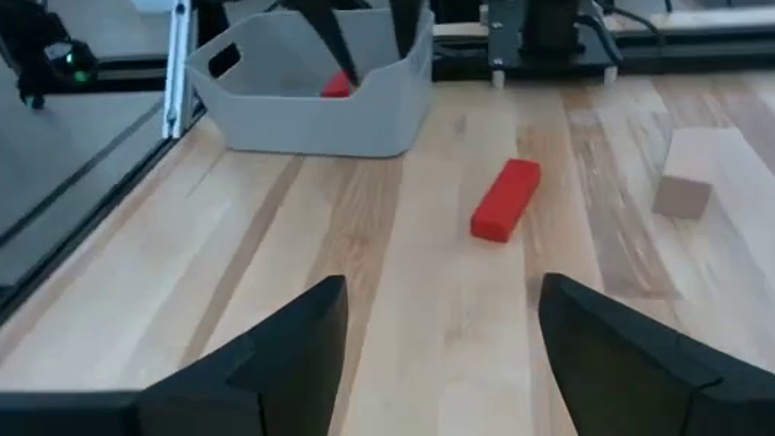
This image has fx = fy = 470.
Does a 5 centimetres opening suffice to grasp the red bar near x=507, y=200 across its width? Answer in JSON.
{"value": true}

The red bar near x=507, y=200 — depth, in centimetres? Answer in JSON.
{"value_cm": 31.2}

